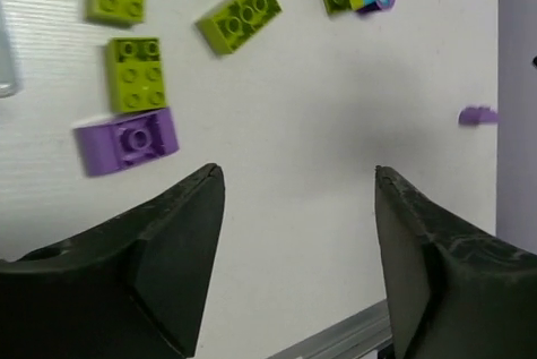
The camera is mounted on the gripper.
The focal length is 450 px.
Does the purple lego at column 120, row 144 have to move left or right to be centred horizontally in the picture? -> Right.
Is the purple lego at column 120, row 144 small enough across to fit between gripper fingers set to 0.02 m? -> No.
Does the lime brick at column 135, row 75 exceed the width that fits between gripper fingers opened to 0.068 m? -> No.
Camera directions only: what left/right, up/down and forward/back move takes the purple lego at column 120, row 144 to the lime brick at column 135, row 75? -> Right by 0.008 m, up by 0.044 m and forward by 0.003 m.
